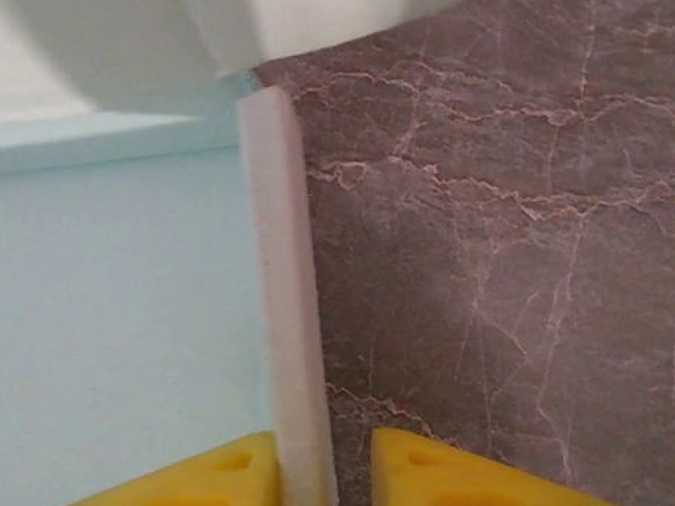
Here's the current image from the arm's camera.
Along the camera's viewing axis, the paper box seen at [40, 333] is 0.125 metres out.
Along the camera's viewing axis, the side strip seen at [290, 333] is 0.078 metres out.
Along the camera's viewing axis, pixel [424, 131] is 0.118 metres out.
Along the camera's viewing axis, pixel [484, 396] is 0.120 metres out.
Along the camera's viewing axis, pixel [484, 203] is 0.118 metres out.
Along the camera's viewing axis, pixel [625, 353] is 0.117 metres out.
